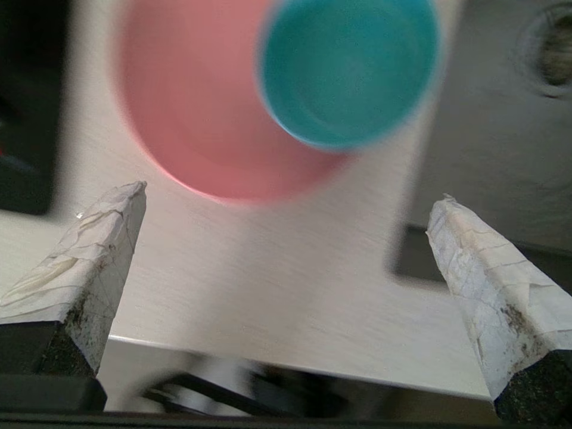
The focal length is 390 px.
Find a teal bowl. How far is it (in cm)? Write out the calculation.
Pixel: (319, 82)
Opposite edges: (258, 75), (431, 75)
Size in the image = 431 − 258 = 173 px
Real size ≈ 10.7 cm
Depth = focal length × real size / size in the image = 390 × 10.7 / 173 = 24.1 cm
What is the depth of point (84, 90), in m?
0.297
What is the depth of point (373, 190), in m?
0.318
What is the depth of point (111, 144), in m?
0.307
